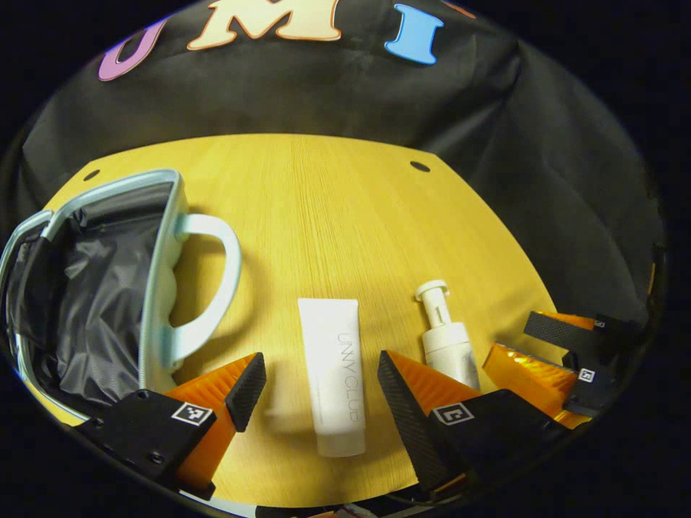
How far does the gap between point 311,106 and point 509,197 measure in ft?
2.343

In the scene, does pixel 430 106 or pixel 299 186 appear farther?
pixel 430 106

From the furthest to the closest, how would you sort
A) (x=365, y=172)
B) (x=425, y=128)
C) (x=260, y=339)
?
(x=425, y=128)
(x=365, y=172)
(x=260, y=339)

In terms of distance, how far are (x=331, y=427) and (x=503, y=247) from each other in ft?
1.468

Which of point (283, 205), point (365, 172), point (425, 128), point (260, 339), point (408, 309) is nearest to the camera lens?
point (260, 339)

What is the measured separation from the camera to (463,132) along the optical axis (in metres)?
0.561

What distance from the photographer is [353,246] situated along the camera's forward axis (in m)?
0.291

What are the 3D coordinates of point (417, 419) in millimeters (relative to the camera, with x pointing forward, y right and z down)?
(69, 32, 73)

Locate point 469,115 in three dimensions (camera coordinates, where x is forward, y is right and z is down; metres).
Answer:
(0.522, 0.416, -0.519)

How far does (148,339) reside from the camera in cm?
10.0

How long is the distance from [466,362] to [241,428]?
0.620ft

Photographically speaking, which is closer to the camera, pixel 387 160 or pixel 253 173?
pixel 253 173

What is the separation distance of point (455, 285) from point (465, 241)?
0.391ft

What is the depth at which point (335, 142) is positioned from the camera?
1.758 feet

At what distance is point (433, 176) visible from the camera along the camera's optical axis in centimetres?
51.7

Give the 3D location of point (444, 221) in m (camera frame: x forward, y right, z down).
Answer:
(0.385, 0.180, -0.077)

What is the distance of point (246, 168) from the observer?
37.0cm

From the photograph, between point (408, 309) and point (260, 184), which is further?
point (260, 184)

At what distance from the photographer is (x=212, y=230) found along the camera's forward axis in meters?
0.186

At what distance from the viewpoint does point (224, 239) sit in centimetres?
17.6

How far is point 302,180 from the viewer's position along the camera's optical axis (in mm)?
372

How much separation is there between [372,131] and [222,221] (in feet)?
1.890

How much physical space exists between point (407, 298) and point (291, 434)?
0.201 metres
